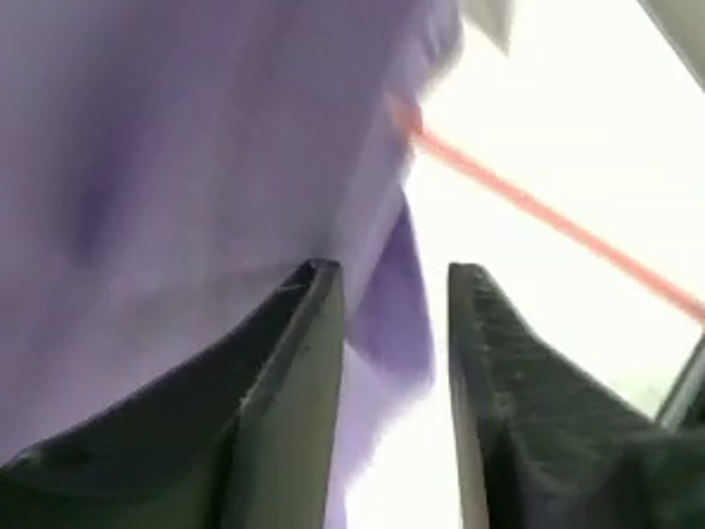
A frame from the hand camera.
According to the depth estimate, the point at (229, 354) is 4.1 inches from the camera.
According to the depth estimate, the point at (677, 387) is 21.2 inches from the camera.
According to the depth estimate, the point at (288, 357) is 4.0 inches from the camera.
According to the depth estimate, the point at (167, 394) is 3.7 inches from the camera.
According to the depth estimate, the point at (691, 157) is 25.0 inches from the camera.
